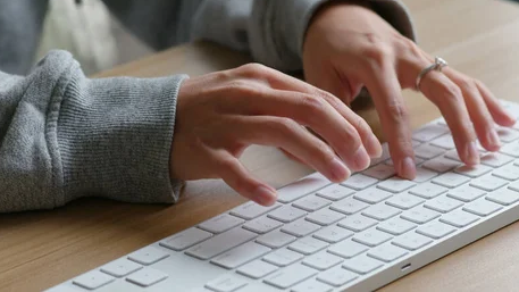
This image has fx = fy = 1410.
Work out how far the keyboard key at (220, 243) is from the camera's viewpoint. (in millimetres)
approx. 745 millimeters
Actual length of the keyboard key at (220, 243), please. (in millimetres)
approx. 37 millimeters
